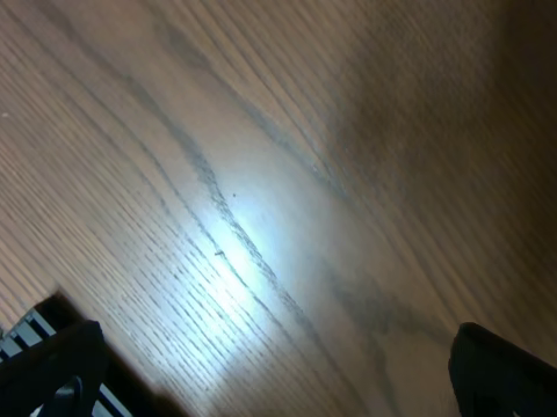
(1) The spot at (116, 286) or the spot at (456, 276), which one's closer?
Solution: spot at (456, 276)
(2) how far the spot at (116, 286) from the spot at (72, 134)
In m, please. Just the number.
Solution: 0.106
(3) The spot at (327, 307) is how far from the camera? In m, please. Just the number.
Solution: 0.239
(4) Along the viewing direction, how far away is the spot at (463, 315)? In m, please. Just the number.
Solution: 0.227
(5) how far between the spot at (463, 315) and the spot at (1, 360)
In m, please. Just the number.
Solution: 0.309
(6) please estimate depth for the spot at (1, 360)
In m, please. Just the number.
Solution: 0.257
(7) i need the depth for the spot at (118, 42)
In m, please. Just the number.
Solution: 0.228
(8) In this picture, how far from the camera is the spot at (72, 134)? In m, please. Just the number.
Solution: 0.244
